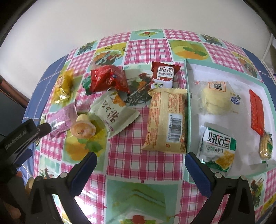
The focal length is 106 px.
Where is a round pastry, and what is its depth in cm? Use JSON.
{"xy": [82, 127], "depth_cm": 16.5}
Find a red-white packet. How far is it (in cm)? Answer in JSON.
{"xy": [163, 73], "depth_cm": 18.2}
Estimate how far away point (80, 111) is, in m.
0.215
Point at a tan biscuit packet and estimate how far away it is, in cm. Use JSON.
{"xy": [166, 120], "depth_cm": 14.1}
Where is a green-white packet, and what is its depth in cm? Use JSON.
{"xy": [217, 146], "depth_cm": 11.6}
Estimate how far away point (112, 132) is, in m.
0.170
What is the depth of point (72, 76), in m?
0.260
